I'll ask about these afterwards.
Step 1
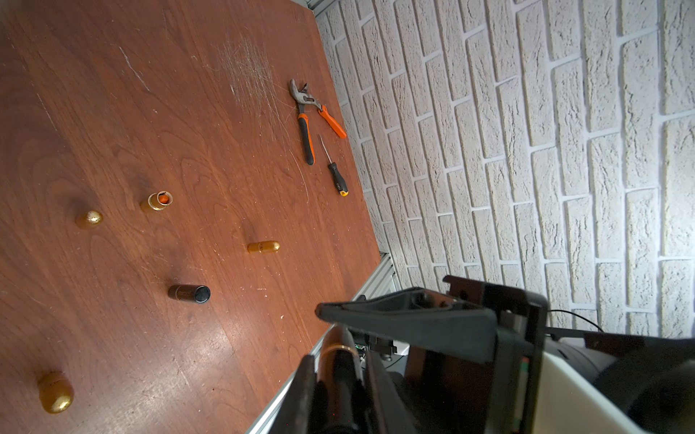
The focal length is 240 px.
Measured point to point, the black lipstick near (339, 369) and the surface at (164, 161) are 15 inches apart.
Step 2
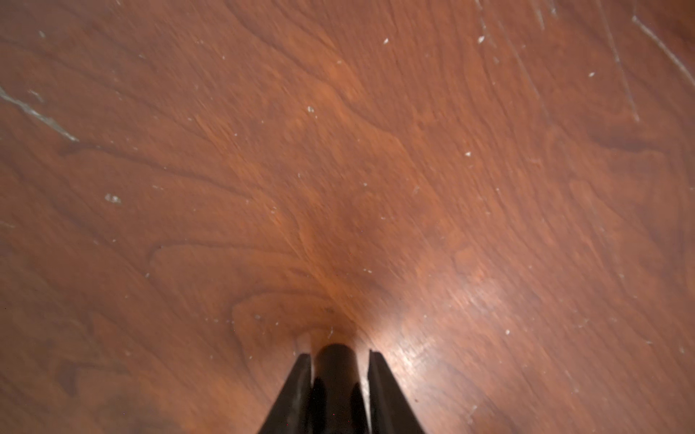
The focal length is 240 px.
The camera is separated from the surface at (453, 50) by 4 inches.
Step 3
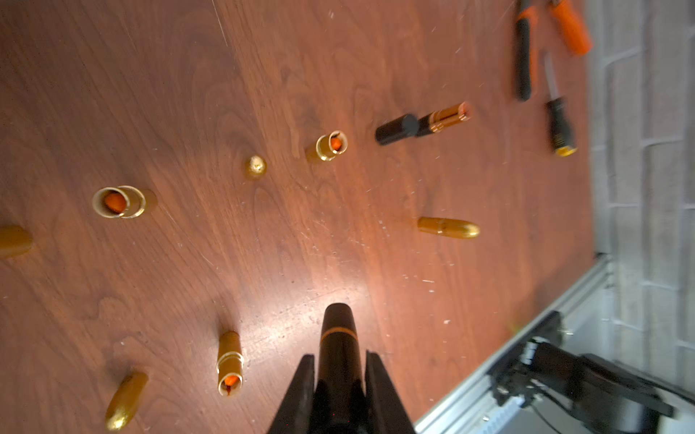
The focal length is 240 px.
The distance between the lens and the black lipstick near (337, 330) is 4 inches.
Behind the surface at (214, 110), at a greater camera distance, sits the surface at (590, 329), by 13 inches.
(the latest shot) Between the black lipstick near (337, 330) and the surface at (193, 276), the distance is 7 inches.
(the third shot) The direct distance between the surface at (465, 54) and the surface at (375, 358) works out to 15 inches.
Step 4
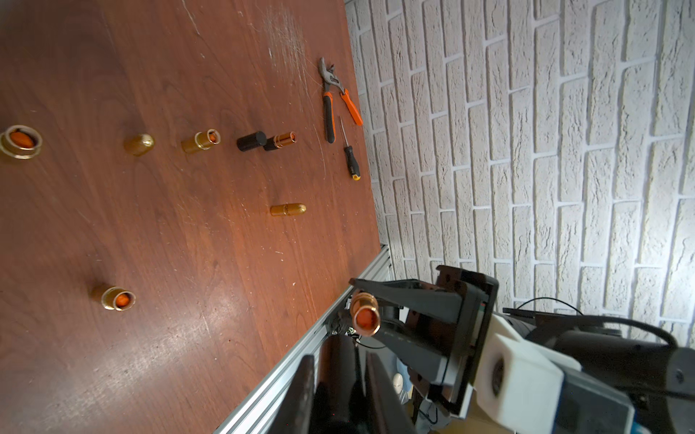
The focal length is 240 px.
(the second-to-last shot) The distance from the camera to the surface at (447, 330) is 14 inches.
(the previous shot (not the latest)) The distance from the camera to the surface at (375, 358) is 3 inches.
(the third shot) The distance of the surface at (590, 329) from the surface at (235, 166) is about 31 inches.
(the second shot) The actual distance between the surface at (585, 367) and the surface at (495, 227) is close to 3 inches.
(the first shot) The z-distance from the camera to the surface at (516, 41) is 20 inches.
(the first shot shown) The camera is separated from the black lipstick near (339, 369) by 3 inches.
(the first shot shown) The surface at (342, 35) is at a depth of 27 inches.
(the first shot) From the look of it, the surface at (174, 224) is 14 inches from the camera.
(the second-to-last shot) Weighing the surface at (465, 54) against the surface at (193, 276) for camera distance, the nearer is the surface at (193, 276).
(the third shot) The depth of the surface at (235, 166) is 8 inches.
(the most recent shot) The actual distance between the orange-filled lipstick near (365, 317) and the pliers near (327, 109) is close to 21 inches.
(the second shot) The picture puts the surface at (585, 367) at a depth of 5 inches.
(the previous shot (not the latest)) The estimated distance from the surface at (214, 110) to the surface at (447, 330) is 15 inches.
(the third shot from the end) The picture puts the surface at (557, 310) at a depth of 5 inches.
